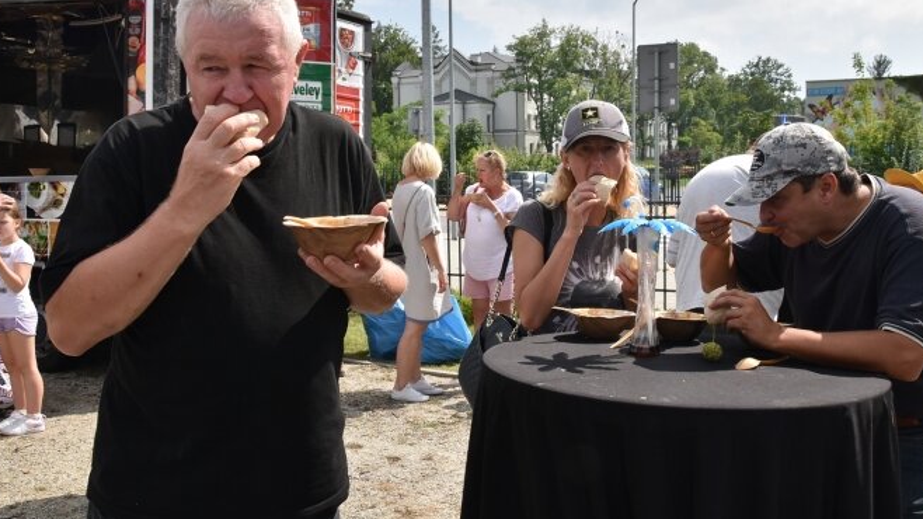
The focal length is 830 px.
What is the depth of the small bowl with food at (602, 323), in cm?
262.9
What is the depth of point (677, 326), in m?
2.584
